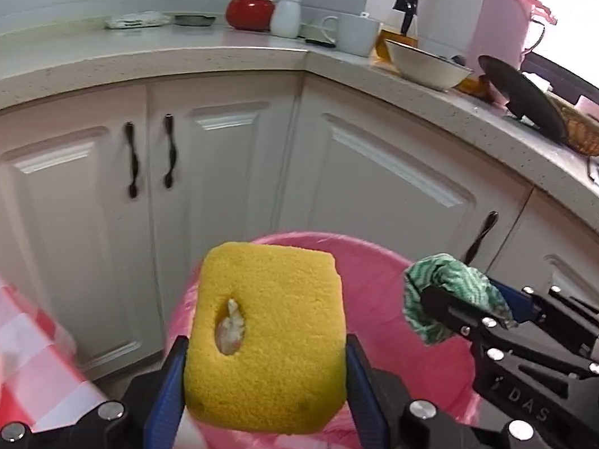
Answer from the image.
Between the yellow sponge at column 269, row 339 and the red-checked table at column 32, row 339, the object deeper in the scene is the red-checked table.
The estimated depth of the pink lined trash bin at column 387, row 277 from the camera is 33.7 cm.
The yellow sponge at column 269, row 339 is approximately 5.2 cm in width.
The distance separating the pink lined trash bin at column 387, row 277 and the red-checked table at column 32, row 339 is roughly 35.7 cm.
